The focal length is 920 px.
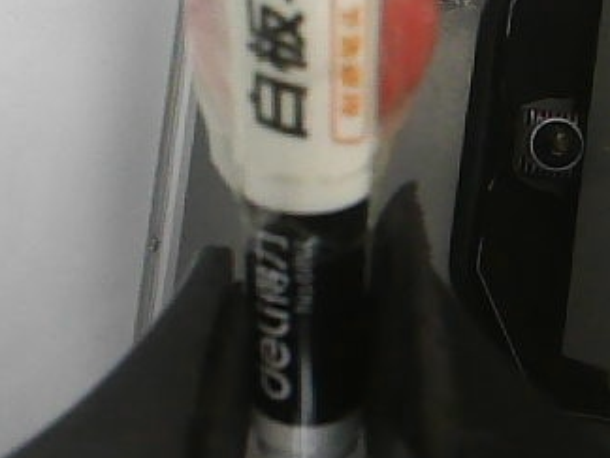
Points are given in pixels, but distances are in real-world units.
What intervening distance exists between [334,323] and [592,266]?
74.4 cm

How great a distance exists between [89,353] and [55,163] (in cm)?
7.7

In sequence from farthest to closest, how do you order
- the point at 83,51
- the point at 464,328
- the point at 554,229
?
the point at 554,229, the point at 83,51, the point at 464,328

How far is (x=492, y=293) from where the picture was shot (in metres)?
0.95

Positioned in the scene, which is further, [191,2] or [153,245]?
[153,245]

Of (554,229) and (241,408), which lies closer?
(241,408)

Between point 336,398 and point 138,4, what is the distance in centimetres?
26.2

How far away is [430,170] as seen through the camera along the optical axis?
3.428ft

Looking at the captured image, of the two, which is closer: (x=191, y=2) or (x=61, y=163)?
(x=191, y=2)

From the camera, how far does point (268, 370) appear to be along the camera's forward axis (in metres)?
0.11

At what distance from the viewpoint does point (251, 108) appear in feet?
0.32

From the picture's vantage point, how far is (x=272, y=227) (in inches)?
4.12

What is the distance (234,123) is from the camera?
0.333 ft

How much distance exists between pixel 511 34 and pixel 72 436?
35.56 inches

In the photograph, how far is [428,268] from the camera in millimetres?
110

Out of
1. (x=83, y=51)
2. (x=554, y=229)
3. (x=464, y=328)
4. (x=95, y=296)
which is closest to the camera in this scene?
(x=464, y=328)

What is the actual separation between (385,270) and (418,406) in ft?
0.07

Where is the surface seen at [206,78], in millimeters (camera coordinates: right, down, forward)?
(-11, -17, 103)

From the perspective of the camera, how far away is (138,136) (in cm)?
35.9

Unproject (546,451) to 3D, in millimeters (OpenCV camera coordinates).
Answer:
(20, 18, 79)

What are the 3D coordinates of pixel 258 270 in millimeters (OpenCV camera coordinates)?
(-5, 5, 109)

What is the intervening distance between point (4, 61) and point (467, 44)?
0.79 m

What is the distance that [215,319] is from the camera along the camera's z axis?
0.337ft
